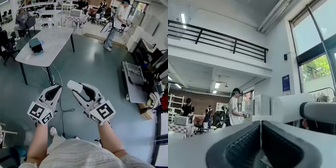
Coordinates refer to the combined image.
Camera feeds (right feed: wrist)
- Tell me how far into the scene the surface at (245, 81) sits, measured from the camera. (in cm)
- About 468.4 centimeters from the camera.
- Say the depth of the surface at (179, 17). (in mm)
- Close to 3929 millimeters.
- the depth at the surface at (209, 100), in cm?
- 635.2 centimeters or so.
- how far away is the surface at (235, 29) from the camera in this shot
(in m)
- 3.428 meters.
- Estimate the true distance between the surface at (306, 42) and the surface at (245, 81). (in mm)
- About 3222 millimeters.
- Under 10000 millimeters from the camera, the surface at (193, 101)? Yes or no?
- yes
